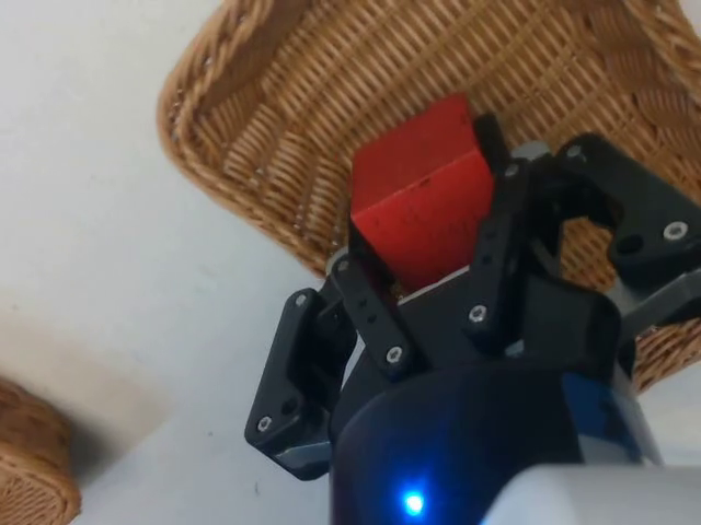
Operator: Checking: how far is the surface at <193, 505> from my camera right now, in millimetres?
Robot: Around 588 millimetres
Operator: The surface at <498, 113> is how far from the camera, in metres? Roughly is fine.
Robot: Around 0.33 metres
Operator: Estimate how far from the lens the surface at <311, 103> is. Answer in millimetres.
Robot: Around 330 millimetres
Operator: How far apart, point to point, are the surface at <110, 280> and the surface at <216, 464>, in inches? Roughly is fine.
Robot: Around 8 inches
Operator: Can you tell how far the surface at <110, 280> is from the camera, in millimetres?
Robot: Around 427 millimetres
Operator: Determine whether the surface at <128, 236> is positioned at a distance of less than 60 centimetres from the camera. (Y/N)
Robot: Y
